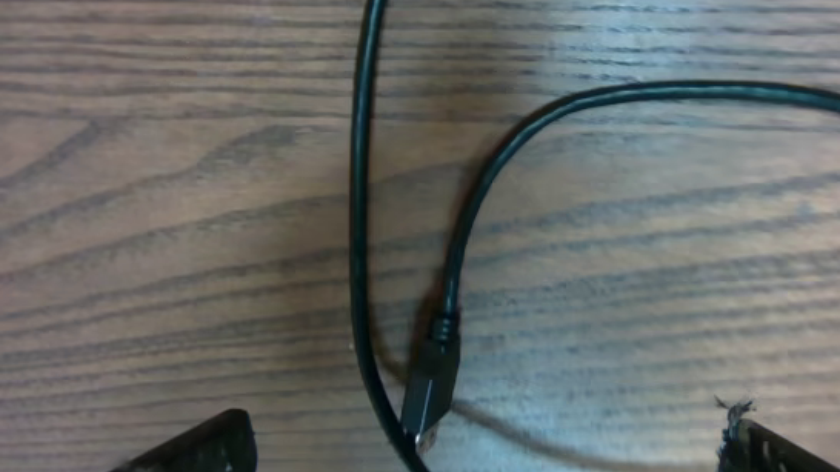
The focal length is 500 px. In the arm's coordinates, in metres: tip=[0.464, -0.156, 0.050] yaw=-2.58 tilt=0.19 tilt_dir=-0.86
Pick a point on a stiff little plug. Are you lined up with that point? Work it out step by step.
Stiff little plug: pixel (428, 394)
Going straight down, the gripper lands at: (496, 329)
Offset right in the image ≈ -0.018 m
Offset up in the image ≈ -0.014 m
Image right, in the arm's axes = (cos(yaw), sin(yaw)) = (cos(-2.58), sin(-2.58)) = (-0.846, -0.533)
Image up, in the arm's axes = (-sin(yaw), cos(yaw)) = (0.533, -0.846)
Move = offset right × image right + offset up × image up = -0.018 × (-0.846, -0.533) + (-0.014) × (0.533, -0.846) = (0.008, 0.021) m
Goal = tip + move = (0.464, -0.156) + (0.008, 0.021) = (0.472, -0.135) m
Distance to move = √(0.008² + 0.021²) = 0.022 m
Lined up (within 0.02 m)? 0.022 ≥ 0.02, so no
